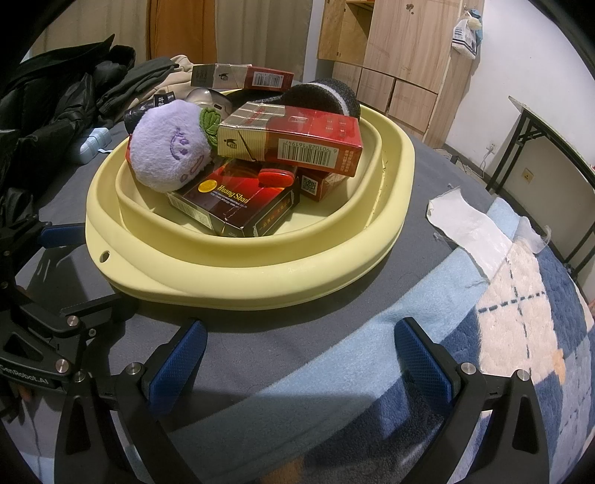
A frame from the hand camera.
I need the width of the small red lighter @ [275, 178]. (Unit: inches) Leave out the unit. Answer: 0.9
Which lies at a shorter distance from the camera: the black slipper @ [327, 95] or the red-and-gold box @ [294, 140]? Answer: red-and-gold box
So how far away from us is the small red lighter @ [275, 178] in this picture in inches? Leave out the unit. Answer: 5.0
